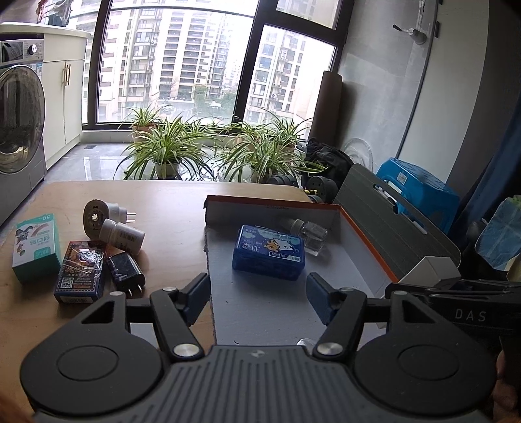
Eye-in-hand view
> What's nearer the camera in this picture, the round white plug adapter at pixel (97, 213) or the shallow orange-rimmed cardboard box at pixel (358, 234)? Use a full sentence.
The round white plug adapter at pixel (97, 213) and the shallow orange-rimmed cardboard box at pixel (358, 234) differ in depth, and the closer of them is the round white plug adapter.
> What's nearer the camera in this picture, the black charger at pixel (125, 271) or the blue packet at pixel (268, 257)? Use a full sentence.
The black charger at pixel (125, 271) and the blue packet at pixel (268, 257) differ in depth, and the closer of them is the black charger.
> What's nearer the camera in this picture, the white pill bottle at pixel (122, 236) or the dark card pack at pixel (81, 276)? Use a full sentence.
The white pill bottle at pixel (122, 236) and the dark card pack at pixel (81, 276) differ in depth, and the closer of them is the dark card pack.
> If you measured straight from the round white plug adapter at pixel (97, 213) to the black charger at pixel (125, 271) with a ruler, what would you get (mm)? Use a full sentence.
The actual distance between the round white plug adapter at pixel (97, 213) and the black charger at pixel (125, 271) is close to 95 millimeters.
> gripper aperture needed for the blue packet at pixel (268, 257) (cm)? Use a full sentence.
The real-world width of the blue packet at pixel (268, 257) is close to 8.6 centimeters.
